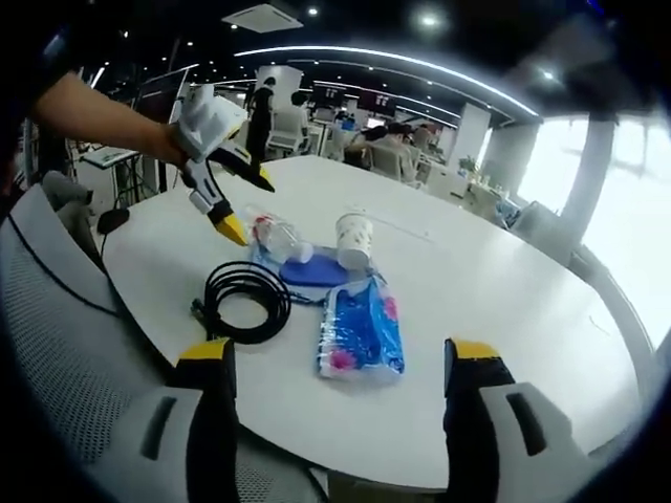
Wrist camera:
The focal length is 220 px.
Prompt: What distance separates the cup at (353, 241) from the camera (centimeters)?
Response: 35.6 centimeters

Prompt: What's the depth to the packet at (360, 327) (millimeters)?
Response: 263 millimeters

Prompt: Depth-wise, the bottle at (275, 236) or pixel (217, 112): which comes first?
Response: Pixel (217, 112)

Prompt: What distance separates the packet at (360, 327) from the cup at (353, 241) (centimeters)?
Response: 14.4 centimeters

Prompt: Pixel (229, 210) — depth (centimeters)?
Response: 24.3 centimeters

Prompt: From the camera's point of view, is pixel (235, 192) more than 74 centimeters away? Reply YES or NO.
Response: NO

